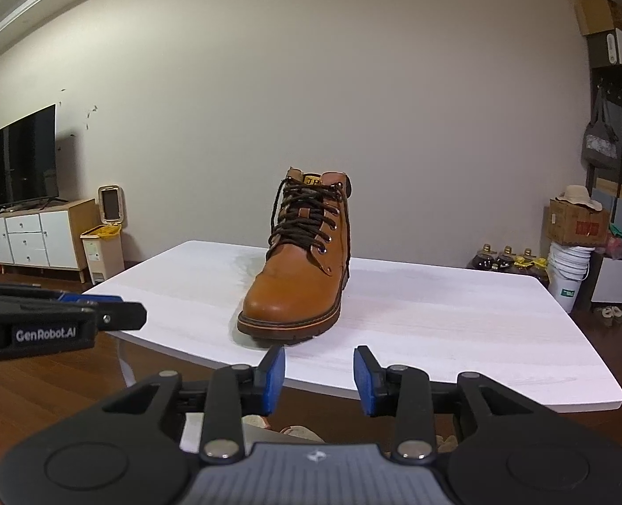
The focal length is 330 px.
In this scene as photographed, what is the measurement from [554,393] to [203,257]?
59.7cm

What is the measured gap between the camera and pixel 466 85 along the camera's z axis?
161.7 cm

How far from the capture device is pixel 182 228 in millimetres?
2128

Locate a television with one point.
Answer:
(21, 155)

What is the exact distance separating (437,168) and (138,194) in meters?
1.974

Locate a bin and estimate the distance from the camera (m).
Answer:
(100, 248), 1.881 m

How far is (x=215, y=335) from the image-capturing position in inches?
14.06

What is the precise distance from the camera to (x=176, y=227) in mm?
2134

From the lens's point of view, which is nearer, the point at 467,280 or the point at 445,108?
the point at 467,280

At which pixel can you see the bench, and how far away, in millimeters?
[449, 327], 373 millimeters

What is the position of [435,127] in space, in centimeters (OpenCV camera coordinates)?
(71.9, -74.2, 173.6)

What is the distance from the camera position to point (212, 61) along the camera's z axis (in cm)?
170.5

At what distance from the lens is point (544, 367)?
0.906 feet

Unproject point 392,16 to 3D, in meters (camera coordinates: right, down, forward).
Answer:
(0.457, -1.389, 1.515)

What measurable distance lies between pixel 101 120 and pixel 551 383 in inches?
104.18

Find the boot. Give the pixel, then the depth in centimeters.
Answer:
(299,283), 35.9 centimeters

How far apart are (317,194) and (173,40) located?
6.554 feet

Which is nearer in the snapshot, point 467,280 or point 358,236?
point 467,280

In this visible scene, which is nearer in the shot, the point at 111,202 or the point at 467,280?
the point at 467,280

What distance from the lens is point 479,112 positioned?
5.450 feet

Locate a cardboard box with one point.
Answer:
[578,226]

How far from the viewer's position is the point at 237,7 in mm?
1548
